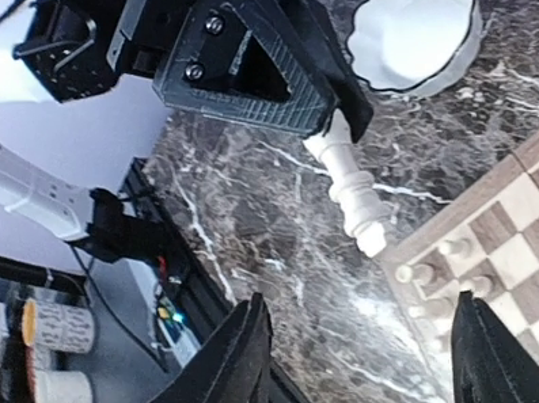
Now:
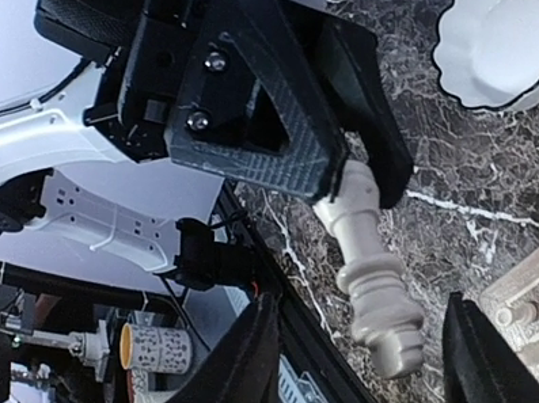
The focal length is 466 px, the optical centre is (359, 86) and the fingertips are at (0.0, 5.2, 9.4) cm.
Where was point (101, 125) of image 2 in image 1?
[29, 59]
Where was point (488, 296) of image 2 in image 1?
[387, 260]
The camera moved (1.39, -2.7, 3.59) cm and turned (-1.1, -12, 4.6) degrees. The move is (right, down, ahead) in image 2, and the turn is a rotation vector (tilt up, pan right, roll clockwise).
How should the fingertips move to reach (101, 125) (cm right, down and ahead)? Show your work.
Same point in image 1: (29, 59)
Lens distortion: too large to triangulate
Estimated depth ≈ 26.6 cm
Right of the camera ≈ -16.5 cm
Down from the camera ≈ 2.5 cm
Offset = (right, down, depth) - fingertips = (-16.5, 2.5, 26.6) - (0.0, 5.2, 9.4) = (-16.5, -2.7, 17.2) cm
Is that point where the fingertips would close? no
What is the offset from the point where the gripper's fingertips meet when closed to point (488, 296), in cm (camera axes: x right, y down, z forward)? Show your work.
Same point in image 1: (387, 260)
Lens distortion: too large to triangulate
Estimated depth ≈ 31.6 cm
Right of the camera ≈ 9.6 cm
Down from the camera ≈ 15.7 cm
Offset = (right, down, depth) - fingertips = (9.6, 15.7, 31.6) - (0.0, 5.2, 9.4) = (9.6, 10.5, 22.2) cm
Is that point where the fingertips would close? no
